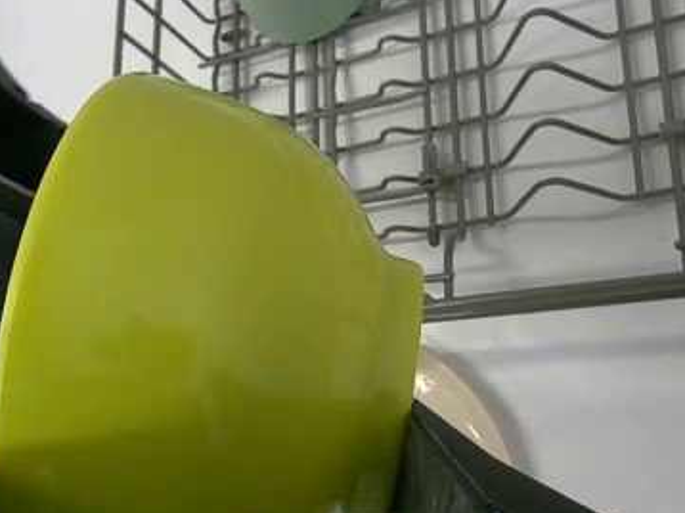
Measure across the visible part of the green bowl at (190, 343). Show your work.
Physical span ~ 6.7 cm
Edges: (1, 334), (410, 402)
Apparent span = sqrt((410 - 1)**2 + (402 - 334)**2) = 415 px
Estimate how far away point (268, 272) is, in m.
0.112
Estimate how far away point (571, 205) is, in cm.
37.7
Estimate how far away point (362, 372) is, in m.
0.120
